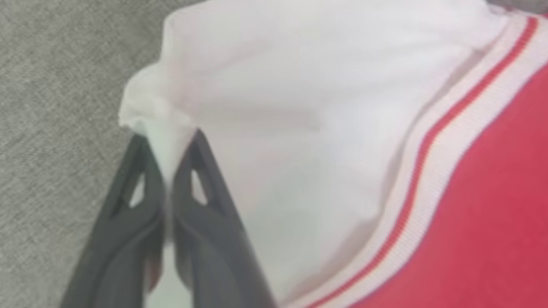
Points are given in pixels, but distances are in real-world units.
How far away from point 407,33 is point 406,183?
0.164ft

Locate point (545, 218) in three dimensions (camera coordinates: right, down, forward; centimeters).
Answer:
(9.0, 2.1, 18.5)

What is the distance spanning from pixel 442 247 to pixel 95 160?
121 mm

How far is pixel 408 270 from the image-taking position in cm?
18.2

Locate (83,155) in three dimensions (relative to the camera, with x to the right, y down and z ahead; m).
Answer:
(-0.064, 0.001, 0.162)

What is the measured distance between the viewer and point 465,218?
182mm

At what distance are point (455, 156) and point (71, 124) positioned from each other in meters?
0.130

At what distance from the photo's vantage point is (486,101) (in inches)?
6.92

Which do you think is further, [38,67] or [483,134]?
[483,134]

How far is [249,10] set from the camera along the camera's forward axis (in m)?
0.162

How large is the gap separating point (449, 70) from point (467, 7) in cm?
2.1

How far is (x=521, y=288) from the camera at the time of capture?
0.188 metres

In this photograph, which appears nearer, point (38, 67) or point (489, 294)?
point (38, 67)

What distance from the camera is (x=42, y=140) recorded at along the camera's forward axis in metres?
0.160

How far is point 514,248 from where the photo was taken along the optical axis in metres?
0.185

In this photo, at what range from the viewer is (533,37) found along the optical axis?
171 mm

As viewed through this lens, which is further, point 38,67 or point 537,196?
point 537,196

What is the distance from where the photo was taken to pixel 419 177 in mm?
178

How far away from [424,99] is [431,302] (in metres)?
0.069

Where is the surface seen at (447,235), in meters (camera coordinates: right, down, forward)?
(0.058, 0.027, 0.182)
